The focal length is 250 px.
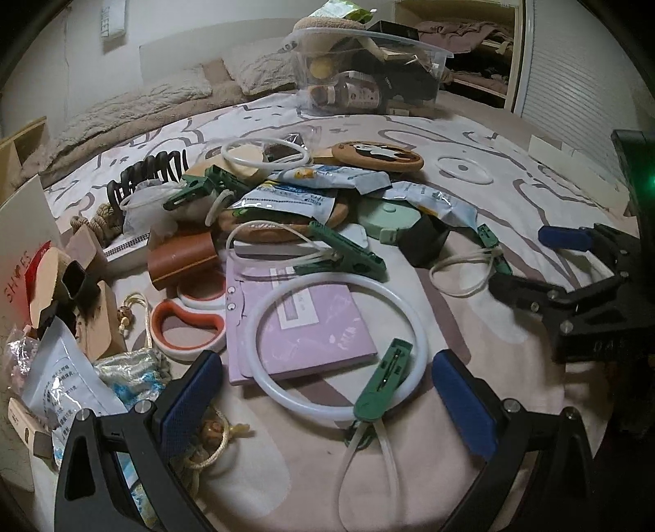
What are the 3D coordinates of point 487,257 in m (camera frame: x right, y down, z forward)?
(0.115, -0.017, 0.151)

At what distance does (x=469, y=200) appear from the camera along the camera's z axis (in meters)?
0.21

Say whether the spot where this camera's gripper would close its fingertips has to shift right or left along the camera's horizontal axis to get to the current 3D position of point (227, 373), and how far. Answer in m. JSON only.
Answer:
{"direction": "left", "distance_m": 0.045}

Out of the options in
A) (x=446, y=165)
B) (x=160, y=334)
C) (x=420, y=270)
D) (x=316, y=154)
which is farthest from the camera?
(x=446, y=165)

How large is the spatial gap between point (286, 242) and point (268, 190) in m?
0.05

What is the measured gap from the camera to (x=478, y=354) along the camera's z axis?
0.10 metres

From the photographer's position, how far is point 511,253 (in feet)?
0.50

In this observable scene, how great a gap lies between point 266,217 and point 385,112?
1.642 ft

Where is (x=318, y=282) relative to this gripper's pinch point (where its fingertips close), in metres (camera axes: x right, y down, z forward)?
(-0.003, -0.034, 0.007)

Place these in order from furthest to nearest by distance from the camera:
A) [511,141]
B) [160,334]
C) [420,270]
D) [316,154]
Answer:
[511,141] → [316,154] → [420,270] → [160,334]

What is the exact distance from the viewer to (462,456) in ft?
0.24

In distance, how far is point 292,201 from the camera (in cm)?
15.3

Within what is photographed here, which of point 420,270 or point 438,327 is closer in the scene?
point 438,327

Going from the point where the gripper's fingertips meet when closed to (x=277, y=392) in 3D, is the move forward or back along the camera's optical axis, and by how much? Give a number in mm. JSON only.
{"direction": "back", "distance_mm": 44}

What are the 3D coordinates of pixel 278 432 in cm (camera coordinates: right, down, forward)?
(-1.9, 6.2, 8.8)

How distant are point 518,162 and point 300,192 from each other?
0.42 metres

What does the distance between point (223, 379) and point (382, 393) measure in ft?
0.23

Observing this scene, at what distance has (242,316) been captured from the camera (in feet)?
0.39

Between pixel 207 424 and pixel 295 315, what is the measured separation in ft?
0.22

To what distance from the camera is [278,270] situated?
14.3 centimetres

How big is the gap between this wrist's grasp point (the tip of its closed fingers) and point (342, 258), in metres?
0.05

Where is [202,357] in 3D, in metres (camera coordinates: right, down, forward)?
(-0.052, 0.033, 0.095)

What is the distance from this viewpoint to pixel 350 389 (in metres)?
0.10

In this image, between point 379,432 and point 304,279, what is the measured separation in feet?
0.28

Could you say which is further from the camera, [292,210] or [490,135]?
[490,135]

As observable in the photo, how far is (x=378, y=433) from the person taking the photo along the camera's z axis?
0.08 meters

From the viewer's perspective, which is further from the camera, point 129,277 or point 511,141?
point 511,141
